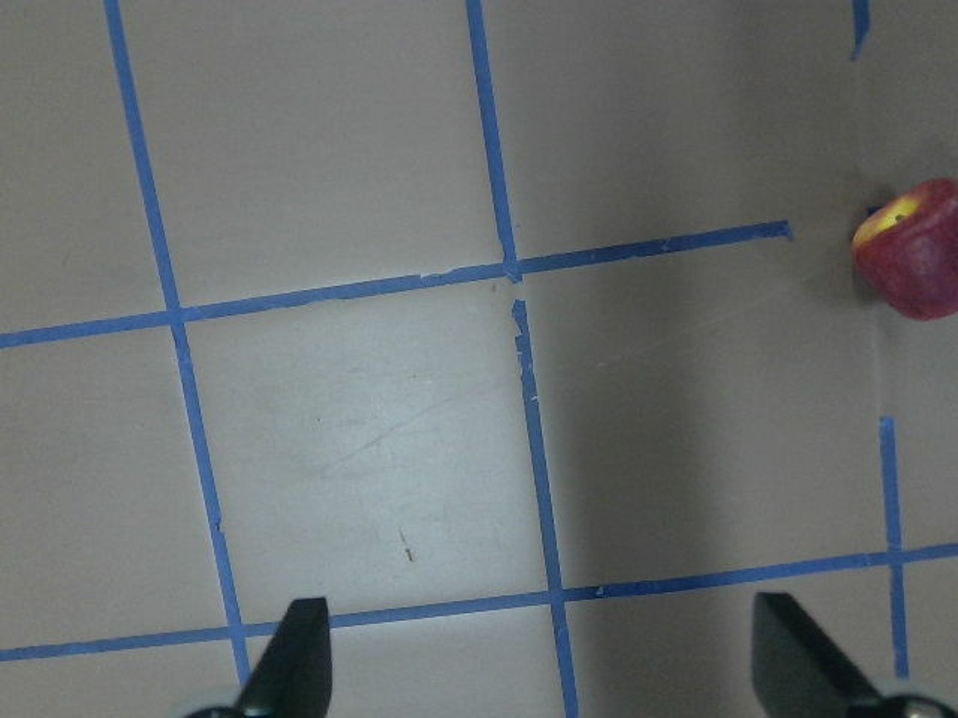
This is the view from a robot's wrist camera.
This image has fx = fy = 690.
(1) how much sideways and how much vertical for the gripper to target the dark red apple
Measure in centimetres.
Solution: 22.9cm to the right / 9.6cm up.
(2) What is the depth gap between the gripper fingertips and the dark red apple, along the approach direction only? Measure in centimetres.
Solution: 25.3cm.
